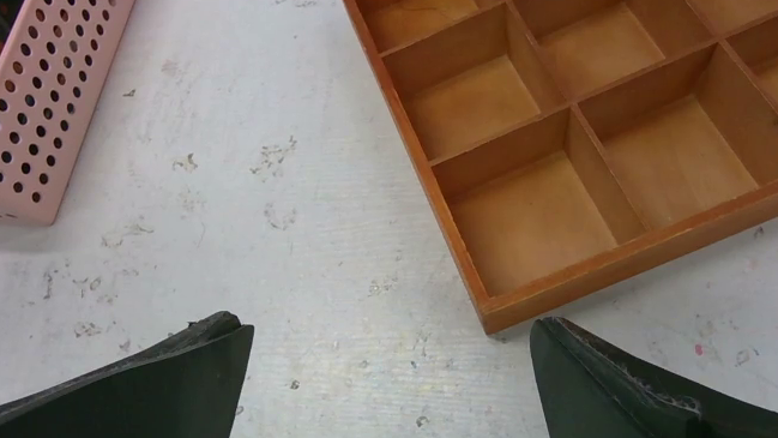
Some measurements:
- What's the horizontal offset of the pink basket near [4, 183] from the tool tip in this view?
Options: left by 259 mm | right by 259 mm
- left by 259 mm
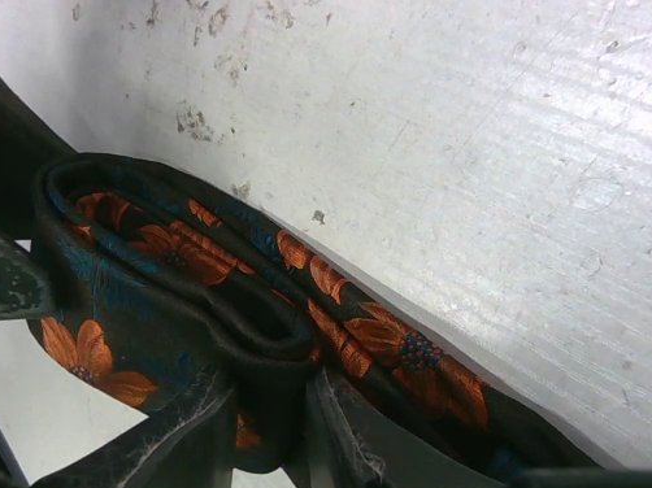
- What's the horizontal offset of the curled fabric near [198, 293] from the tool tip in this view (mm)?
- Left by 19 mm.
